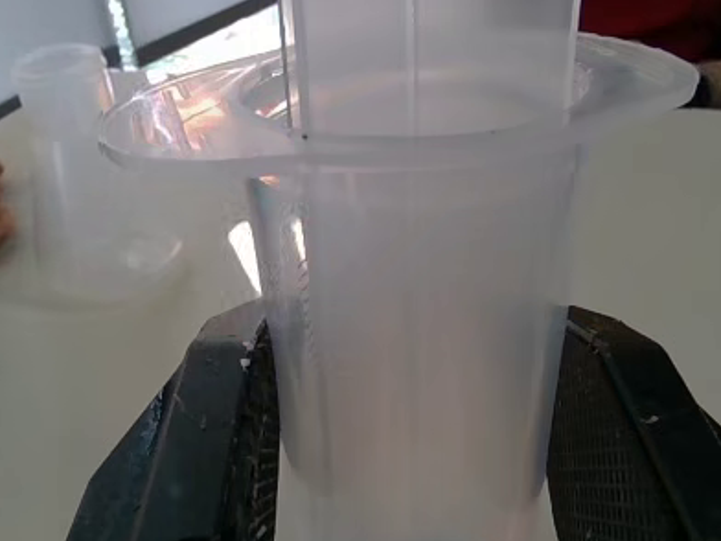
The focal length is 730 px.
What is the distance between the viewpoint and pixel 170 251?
446 millimetres

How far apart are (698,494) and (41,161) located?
1.284ft

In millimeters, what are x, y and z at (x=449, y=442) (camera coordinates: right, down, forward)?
(10, 20, 83)

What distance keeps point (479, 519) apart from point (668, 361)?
0.030 meters

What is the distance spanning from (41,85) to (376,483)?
0.350 metres

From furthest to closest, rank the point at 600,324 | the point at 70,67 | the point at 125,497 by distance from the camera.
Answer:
the point at 70,67, the point at 600,324, the point at 125,497

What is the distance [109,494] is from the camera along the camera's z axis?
63 millimetres

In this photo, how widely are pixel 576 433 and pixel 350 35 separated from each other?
49 mm

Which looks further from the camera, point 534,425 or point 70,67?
point 70,67

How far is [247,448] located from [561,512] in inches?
1.55

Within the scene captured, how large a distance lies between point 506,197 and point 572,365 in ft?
0.076

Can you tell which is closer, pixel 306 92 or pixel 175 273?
pixel 306 92

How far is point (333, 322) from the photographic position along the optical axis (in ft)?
0.256

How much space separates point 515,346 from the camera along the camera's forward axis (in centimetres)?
8.1

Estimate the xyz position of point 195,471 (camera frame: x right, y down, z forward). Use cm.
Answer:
(-1.4, 1.7, 6.2)

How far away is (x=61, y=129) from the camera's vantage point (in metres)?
0.381

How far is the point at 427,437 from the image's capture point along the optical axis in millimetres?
83

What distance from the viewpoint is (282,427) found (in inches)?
3.54

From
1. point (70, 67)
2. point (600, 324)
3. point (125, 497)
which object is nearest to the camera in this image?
point (125, 497)

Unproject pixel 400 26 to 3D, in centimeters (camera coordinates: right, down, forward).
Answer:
(0.4, -2.3, 6.9)

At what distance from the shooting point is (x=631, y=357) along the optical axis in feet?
0.250

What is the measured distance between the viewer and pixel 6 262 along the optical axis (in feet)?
1.533
